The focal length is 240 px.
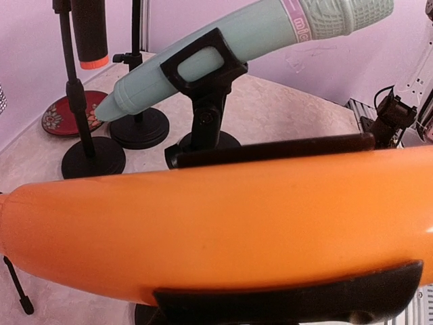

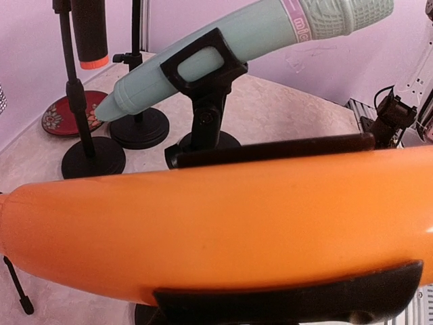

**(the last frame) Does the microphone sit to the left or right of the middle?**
Left

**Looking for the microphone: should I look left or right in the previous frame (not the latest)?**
Left

